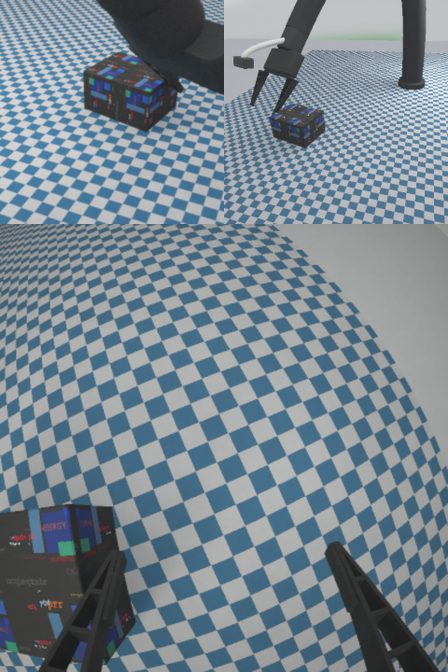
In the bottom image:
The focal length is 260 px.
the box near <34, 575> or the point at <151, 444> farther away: the point at <151, 444>
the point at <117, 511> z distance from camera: 159 millimeters
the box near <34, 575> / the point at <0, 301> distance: 327 millimeters
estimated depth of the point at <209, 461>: 170 millimeters
